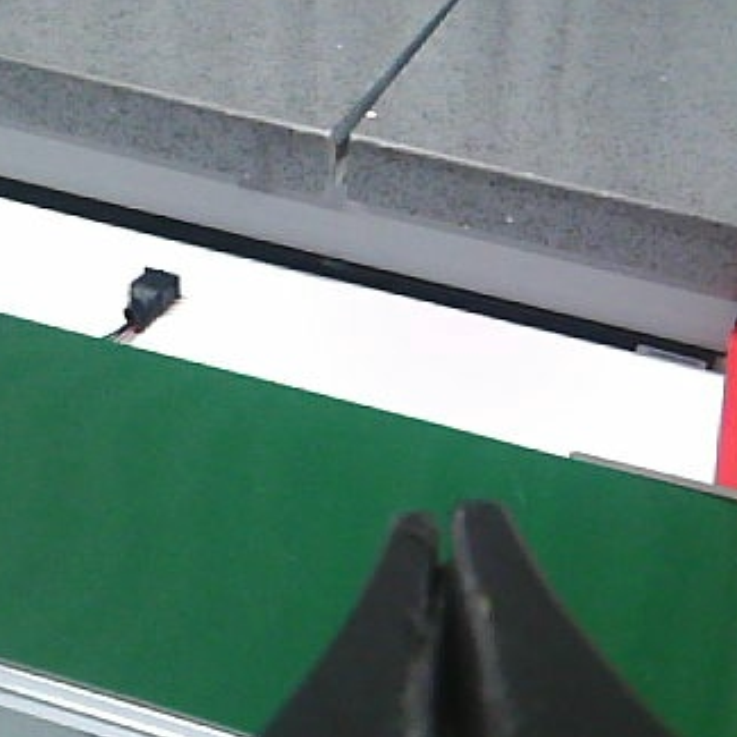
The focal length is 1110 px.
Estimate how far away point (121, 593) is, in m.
0.36
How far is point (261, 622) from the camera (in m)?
0.35
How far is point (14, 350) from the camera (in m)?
0.45
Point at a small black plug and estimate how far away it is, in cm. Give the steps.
Pixel: (157, 289)
Edges: (127, 318), (172, 273)
Size in the image = sqrt((172 - 127)^2 + (318 - 273)^2) = 64 px
Real size ≈ 3.5 cm
Depth = focal length * real size / size in the image = 1110 * 3.5 / 64 = 60.7 cm
